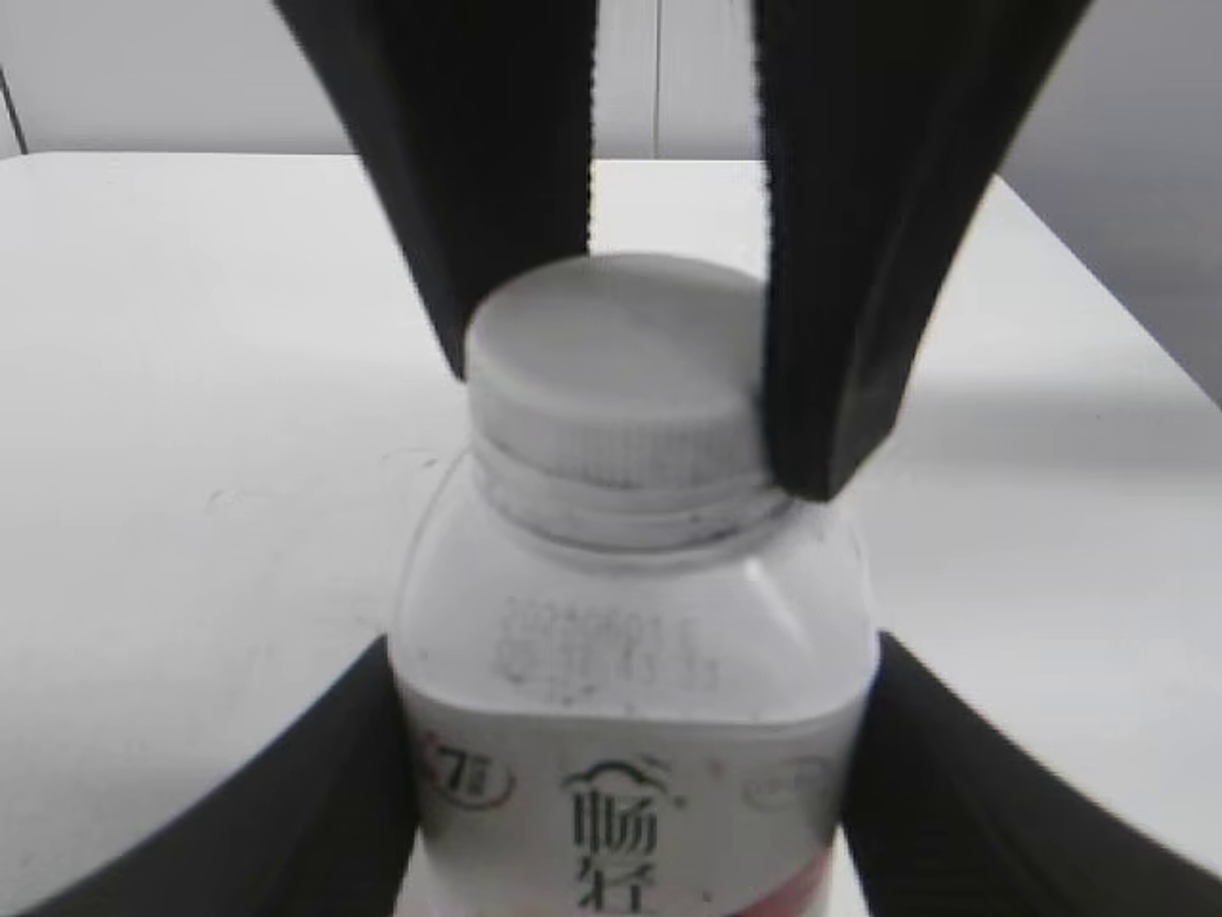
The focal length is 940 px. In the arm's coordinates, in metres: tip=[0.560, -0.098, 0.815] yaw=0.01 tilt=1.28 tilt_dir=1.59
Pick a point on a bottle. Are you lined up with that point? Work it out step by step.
Bottle: pixel (634, 639)
Spot straight below the gripper: (632, 705)
Offset right in the image ≈ 0.001 m
Offset up in the image ≈ -0.010 m (as if seen from straight overhead; perspective puts the point's pixel above the landing spot)
Image right, in the arm's axes = (cos(yaw), sin(yaw)) = (cos(0.01), sin(0.01)) = (1.000, 0.010)
Image up, in the arm's axes = (-sin(yaw), cos(yaw)) = (-0.010, 1.000)
Move = offset right × image right + offset up × image up = 0.001 × (1.000, 0.010) + (-0.010) × (-0.010, 1.000) = (0.001, -0.010) m
New position = tip + move = (0.560, -0.098) + (0.001, -0.010) = (0.561, -0.108) m
Distance to move = √(0.001² + (-0.010)²) = 0.010 m
Lined up (within 0.02 m)? 0.010 < 0.02, so yes
